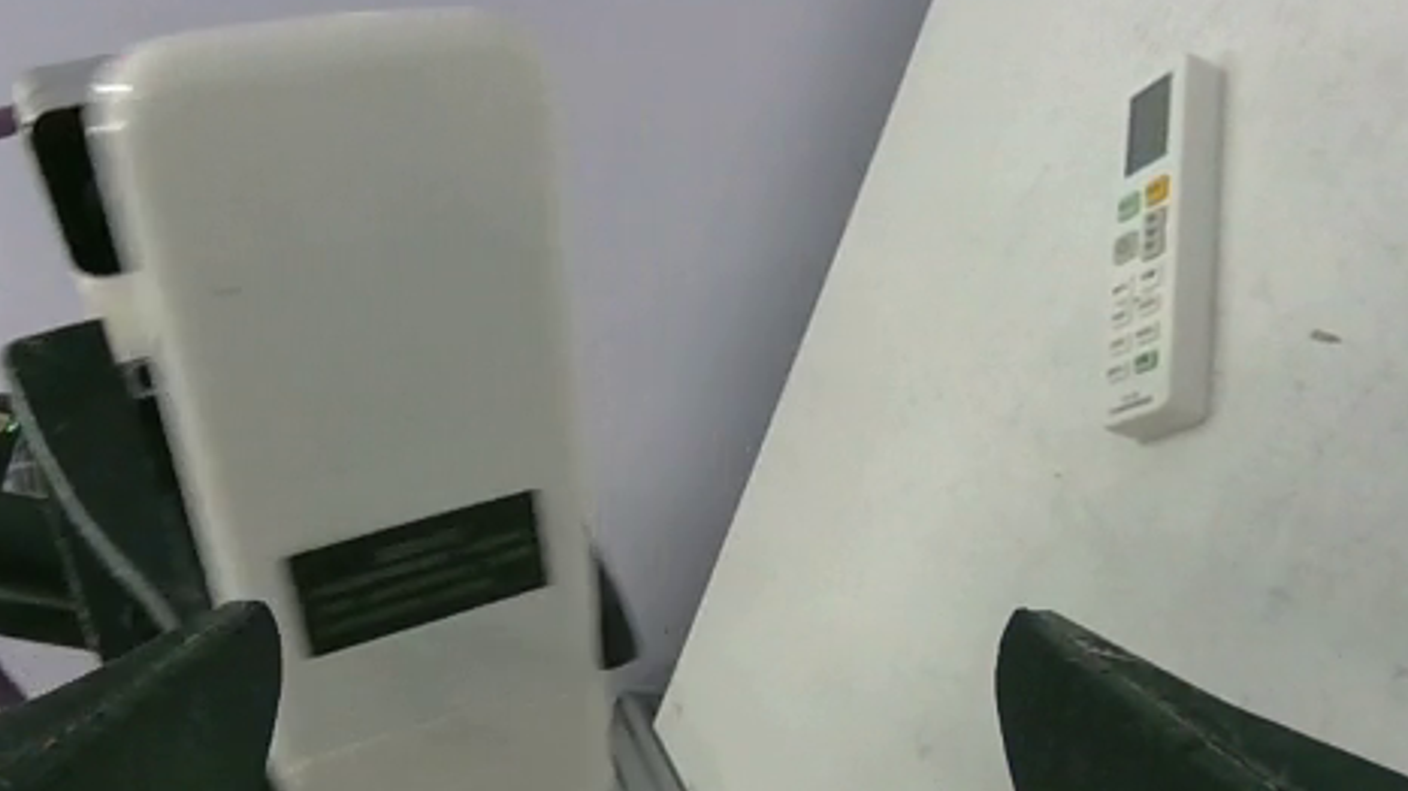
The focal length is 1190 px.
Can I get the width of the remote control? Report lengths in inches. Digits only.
1.4
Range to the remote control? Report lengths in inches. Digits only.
16.8
